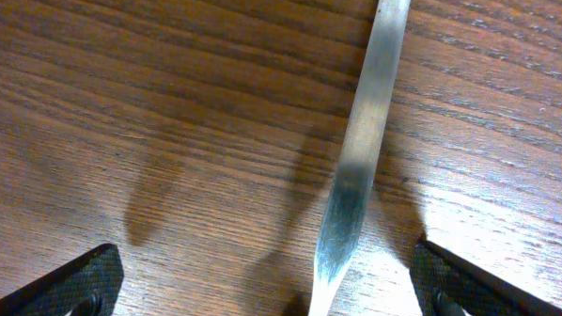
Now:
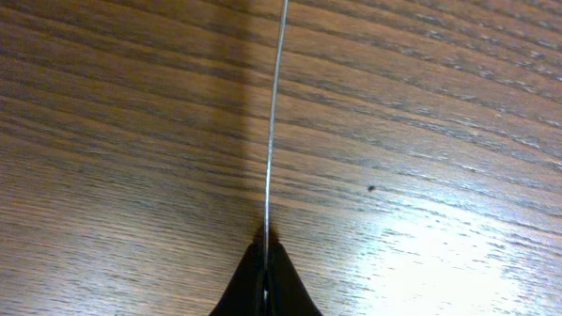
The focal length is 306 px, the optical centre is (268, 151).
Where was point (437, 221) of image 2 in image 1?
[471, 216]
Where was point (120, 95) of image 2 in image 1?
[159, 80]
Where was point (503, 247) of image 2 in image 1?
[539, 246]
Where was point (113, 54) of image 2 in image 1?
[154, 39]
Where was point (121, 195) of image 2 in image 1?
[155, 179]
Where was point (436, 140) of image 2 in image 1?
[474, 133]
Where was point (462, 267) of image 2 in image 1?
[494, 264]
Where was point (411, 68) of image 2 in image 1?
[452, 58]
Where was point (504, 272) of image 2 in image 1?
[538, 272]
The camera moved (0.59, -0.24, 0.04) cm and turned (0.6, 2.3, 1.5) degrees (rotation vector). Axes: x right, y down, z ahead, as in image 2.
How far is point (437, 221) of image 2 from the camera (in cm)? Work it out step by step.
Same point in image 1: (471, 216)
Lens distortion: small
With the camera's turn undone = (471, 216) rotated by (-0.6, -2.3, -1.5) degrees = (456, 213)
Disparity in x = 456 - 437 = 19 px
Pixels from centre = 456 - 268 = 188 px
Depth = (focal length · move right - pixels from centre · move ahead) / disparity = (306 · 0.59 - 188 · 0.04) / 19 = (180.54 - 7.52) / 19 = 173.02 / 19 = 9.1 cm
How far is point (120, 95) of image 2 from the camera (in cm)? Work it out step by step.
Same point in image 1: (159, 80)
Lens distortion: small
With the camera's turn undone = (159, 80) rotated by (-0.6, -2.3, -1.5) degrees = (143, 85)
Disparity in x = 143 - 120 = 23 px
Pixels from centre = 143 - 268 = -125 px
Depth = (focal length · move right - pixels from centre · move ahead) / disparity = (306 · 0.59 - (-125) · 0.04) / 23 = (180.54 - (-5)) / 23 = 185.54 / 23 = 8.1 cm
